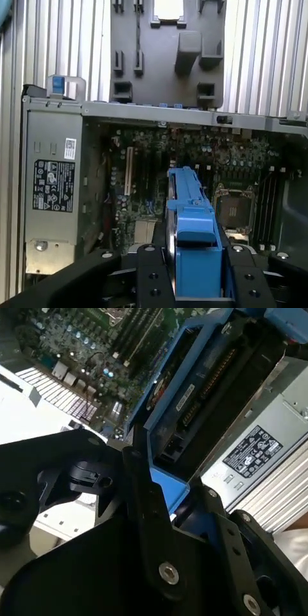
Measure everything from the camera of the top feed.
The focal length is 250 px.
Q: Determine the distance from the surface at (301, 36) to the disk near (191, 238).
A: Roughly 19.1 inches.
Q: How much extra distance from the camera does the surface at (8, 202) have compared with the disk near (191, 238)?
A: Roughly 15.0 inches.
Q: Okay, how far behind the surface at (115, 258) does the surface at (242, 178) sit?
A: Roughly 13.9 inches.
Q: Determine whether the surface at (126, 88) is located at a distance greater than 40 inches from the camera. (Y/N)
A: N.
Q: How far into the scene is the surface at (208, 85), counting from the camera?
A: Roughly 16.9 inches.
